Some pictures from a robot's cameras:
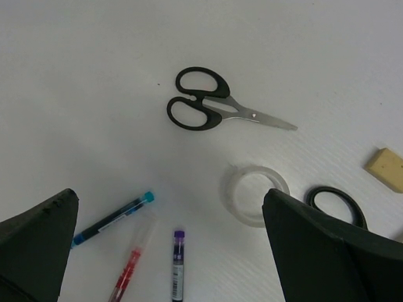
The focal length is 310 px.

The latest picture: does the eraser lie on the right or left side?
right
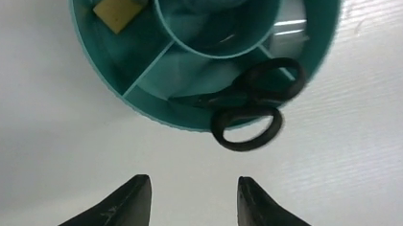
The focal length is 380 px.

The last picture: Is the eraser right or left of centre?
left
